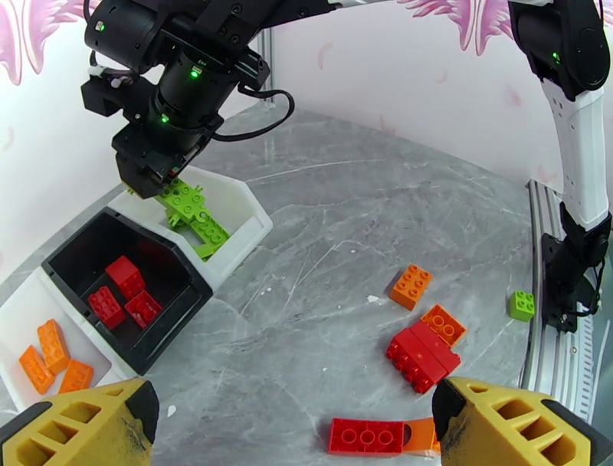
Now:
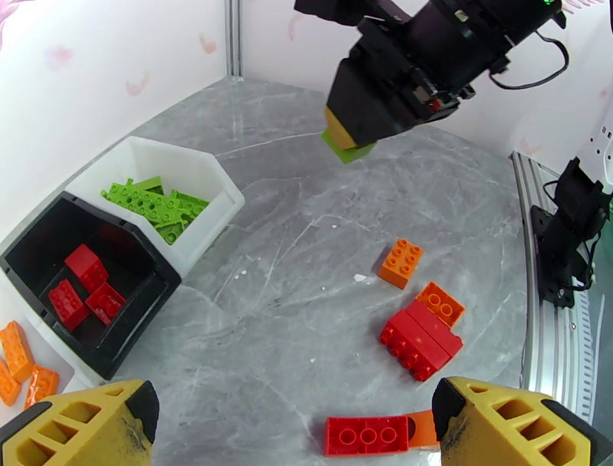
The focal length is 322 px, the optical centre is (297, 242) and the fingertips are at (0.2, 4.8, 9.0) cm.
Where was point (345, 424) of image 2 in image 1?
[347, 425]
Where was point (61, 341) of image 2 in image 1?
[102, 338]
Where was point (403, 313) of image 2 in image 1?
[407, 331]
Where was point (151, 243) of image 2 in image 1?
[188, 259]
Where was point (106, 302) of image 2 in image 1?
[143, 308]
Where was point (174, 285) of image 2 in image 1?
[206, 297]
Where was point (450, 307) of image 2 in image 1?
[452, 328]
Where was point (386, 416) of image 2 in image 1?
[385, 421]
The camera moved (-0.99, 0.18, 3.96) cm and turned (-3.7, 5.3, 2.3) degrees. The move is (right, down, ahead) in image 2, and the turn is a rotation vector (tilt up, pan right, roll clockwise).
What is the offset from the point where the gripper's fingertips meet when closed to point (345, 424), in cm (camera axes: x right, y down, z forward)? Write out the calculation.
Match in image 1: (347, 425)
Lens distortion: too large to triangulate
Estimated depth ≈ 21.1 cm
Right of the camera ≈ 3.6 cm
Down from the camera ≈ 13.7 cm
From the fingertips = (right, down, depth) − fingertips = (3.6, 13.7, 21.1) − (0.2, 4.8, 9.0) = (3.4, 8.9, 12.1) cm
Between the fingers? no
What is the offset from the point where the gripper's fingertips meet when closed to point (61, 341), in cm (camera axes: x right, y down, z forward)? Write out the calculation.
Match in image 1: (102, 338)
Lens distortion: too large to triangulate
Estimated depth ≈ 18.7 cm
Right of the camera ≈ -18.4 cm
Down from the camera ≈ 7.7 cm
From the fingertips = (right, down, depth) − fingertips = (-18.4, 7.7, 18.7) − (0.2, 4.8, 9.0) = (-18.6, 2.9, 9.7) cm
Between the fingers? no
